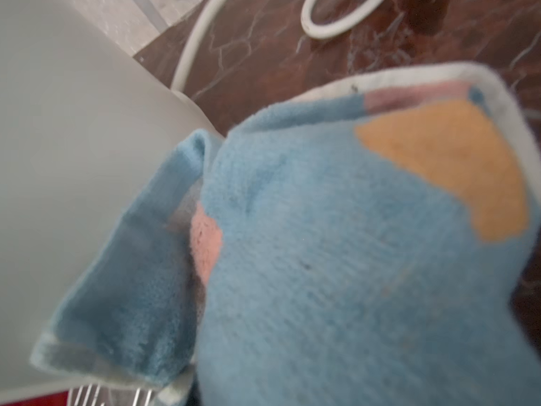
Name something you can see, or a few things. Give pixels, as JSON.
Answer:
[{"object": "blue cloth", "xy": [327, 266]}]

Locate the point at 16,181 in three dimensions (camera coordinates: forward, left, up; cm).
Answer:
(5.7, 7.1, 0.6)

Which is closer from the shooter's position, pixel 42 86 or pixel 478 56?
pixel 42 86

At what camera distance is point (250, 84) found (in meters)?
0.188

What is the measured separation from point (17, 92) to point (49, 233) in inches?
1.51

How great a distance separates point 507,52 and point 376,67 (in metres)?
0.051

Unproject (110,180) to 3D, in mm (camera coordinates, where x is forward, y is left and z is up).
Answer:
(78, 57, 7)

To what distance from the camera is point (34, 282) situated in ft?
0.190

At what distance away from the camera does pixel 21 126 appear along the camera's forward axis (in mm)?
57

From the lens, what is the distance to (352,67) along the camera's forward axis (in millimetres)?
153

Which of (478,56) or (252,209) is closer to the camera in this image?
(252,209)

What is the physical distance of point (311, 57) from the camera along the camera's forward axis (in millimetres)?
169

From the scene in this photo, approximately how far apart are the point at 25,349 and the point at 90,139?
0.200 feet

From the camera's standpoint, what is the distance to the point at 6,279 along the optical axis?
0.054 metres

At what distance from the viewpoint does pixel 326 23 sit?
17.2cm

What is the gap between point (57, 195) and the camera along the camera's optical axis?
0.065m

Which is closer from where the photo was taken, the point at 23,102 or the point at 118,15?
the point at 23,102

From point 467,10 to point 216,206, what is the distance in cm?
15.7
